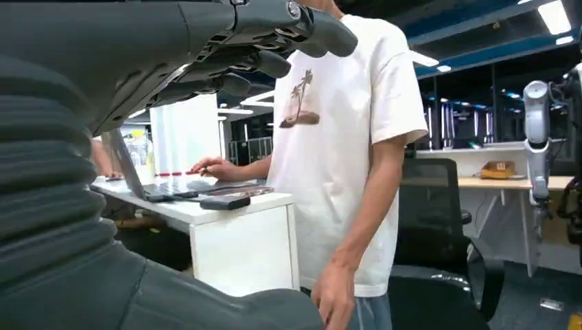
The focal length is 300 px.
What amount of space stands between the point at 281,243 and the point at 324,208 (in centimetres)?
12.1

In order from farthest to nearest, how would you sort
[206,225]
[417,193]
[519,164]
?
[519,164]
[417,193]
[206,225]

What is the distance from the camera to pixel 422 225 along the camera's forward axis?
4.333 feet

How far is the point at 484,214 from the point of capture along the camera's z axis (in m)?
2.366

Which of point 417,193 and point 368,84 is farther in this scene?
point 417,193

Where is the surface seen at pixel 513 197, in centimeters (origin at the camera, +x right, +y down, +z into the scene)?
(167.5, 21.3, 228.1)

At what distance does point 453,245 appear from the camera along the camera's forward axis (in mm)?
1238

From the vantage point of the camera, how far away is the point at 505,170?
7.523 ft

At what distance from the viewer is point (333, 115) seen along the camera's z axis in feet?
2.002

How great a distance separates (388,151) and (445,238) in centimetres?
89.0

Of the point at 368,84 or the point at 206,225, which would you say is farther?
the point at 368,84

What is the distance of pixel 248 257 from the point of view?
50.6 centimetres

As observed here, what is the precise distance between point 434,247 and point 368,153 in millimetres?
898

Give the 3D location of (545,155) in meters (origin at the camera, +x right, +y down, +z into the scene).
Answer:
(1.213, -0.075, 1.435)

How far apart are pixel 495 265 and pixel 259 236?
823 millimetres

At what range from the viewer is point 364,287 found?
2.054 feet

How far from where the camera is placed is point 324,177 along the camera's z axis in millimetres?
618

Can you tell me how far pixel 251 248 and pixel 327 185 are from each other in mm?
204

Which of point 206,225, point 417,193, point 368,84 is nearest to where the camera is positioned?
point 206,225

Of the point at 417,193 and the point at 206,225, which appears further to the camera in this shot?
the point at 417,193

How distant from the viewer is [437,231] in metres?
1.281

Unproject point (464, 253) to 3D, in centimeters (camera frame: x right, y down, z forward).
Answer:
(68.5, 34.2, 121.0)

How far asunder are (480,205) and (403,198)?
144.0 centimetres
